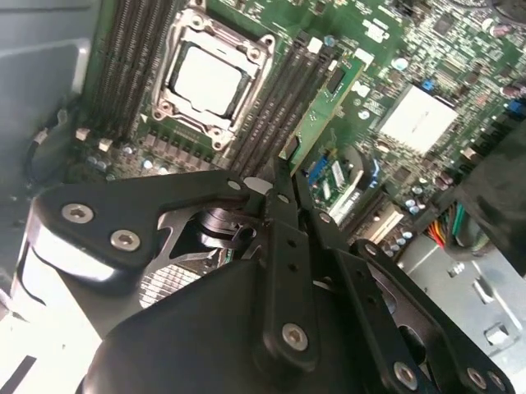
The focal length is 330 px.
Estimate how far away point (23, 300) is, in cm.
8.3
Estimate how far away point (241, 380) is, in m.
0.060
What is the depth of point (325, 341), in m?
0.076
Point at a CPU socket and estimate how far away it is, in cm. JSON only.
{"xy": [214, 71], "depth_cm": 24.6}
